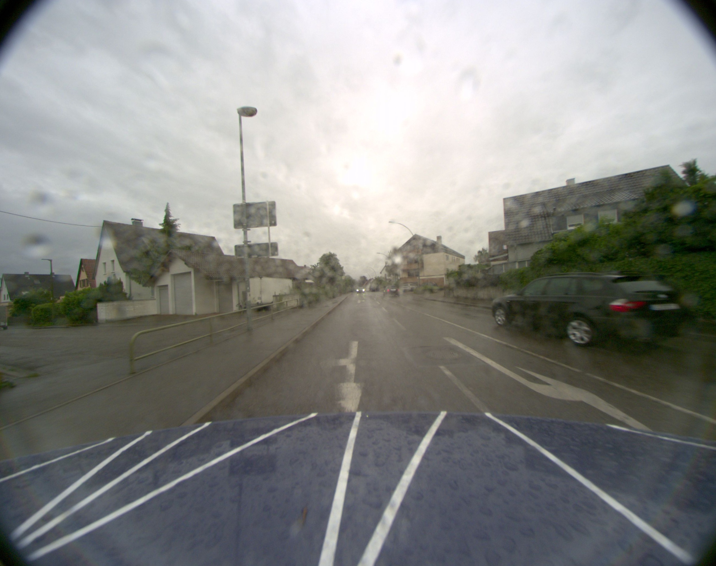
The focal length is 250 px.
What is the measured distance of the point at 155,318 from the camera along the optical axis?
65.8 ft

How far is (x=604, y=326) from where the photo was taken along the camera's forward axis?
510 centimetres

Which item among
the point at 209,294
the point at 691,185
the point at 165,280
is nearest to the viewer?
the point at 691,185

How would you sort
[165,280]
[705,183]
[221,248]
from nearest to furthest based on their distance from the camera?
[705,183], [165,280], [221,248]

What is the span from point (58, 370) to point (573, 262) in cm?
1758

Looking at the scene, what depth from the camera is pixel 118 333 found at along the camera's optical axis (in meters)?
12.7

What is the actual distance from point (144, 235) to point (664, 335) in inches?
1538

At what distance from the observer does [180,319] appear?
17.8 m

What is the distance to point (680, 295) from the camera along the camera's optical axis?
5034mm

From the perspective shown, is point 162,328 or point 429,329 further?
point 162,328

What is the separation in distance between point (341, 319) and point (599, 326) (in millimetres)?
9707

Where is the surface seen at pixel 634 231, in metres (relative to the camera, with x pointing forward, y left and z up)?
(8.20, -8.98, 1.76)

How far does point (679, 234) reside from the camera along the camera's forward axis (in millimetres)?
7788

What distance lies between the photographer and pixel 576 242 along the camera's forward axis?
10.4 meters

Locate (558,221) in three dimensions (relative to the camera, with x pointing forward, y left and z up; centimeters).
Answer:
(1806, -1431, 461)

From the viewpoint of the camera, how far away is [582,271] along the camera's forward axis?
10.3m

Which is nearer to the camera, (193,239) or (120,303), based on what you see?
(120,303)

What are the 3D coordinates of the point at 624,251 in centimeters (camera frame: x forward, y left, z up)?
(876, -924, 119)

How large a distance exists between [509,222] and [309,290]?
674 inches

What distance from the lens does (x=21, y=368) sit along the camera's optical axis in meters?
6.73

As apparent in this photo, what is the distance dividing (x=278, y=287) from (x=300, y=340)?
481 inches

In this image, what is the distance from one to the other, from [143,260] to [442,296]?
28473mm

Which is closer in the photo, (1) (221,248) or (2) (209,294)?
(2) (209,294)
